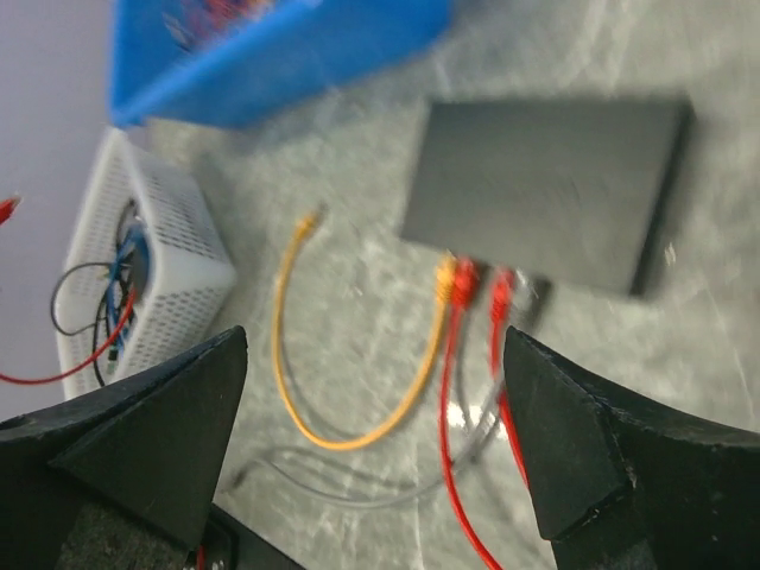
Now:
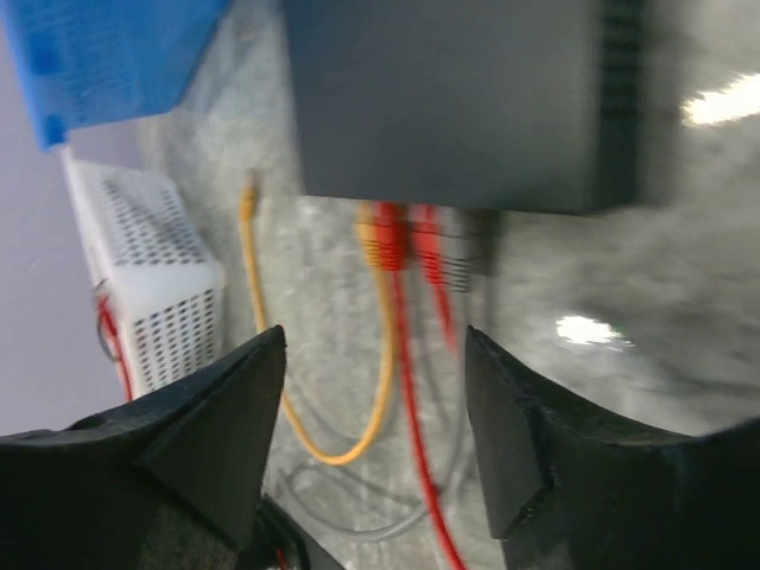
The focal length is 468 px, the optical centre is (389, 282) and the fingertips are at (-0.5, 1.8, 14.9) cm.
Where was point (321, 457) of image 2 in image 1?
[318, 442]
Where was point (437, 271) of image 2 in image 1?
[500, 313]
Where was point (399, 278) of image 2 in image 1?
[460, 313]
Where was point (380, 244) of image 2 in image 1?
[454, 285]
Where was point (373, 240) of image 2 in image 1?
[449, 281]
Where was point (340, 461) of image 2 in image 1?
[340, 447]
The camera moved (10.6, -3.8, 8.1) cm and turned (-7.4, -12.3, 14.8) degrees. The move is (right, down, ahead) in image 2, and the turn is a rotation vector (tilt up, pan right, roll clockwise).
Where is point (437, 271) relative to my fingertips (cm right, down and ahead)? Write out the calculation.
In image 1: (500, 313)
Lens distortion: small
Corrected for the turn = (500, 313) rotated by (7.4, 12.3, -14.8) degrees = (610, 207)
Shift in x = 610 - 437 = 173 px
Pixels from centre = 610 - 389 = 221 px
Depth = (focal length * move right - pixels from centre * move ahead) / shift = (468 * 10.6 - 221 * 8.1) / 173 = (4960.8 - 1790.1) / 173 = 3170.7 / 173 = 18.3 cm
Right of the camera = (x - centre x) * depth / focal length = (437 - 389) * 18.3 / 468 = 1.9 cm
Down from the camera = (y - centre y) * depth / focal length = (271 - 282) * 18.3 / 468 = -0.4 cm
Offset = (right, down, depth) - fingertips = (1.9, -0.4, 18.3) - (-0.5, 1.8, 14.9) = (2.4, -2.2, 3.4) cm
Would the fingertips close on that exact spot? no
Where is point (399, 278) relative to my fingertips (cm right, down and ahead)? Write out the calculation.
In image 1: (460, 313)
Lens distortion: small
Corrected for the turn = (460, 313) rotated by (7.4, 12.3, -14.8) degrees = (565, 219)
Shift in x = 565 - 399 = 166 px
Pixels from centre = 565 - 389 = 176 px
Depth = (focal length * move right - pixels from centre * move ahead) / shift = (468 * 10.6 - 176 * 8.1) / 166 = (4960.8 - 1425.6) / 166 = 3535.2 / 166 = 21.3 cm
Right of the camera = (x - centre x) * depth / focal length = (399 - 389) * 21.3 / 468 = 0.5 cm
Down from the camera = (y - centre y) * depth / focal length = (278 - 282) * 21.3 / 468 = -0.2 cm
Offset = (right, down, depth) - fingertips = (0.5, -0.2, 21.3) - (-0.5, 1.8, 14.9) = (1.0, -2.0, 6.4) cm
Would the fingertips close on that exact spot? no
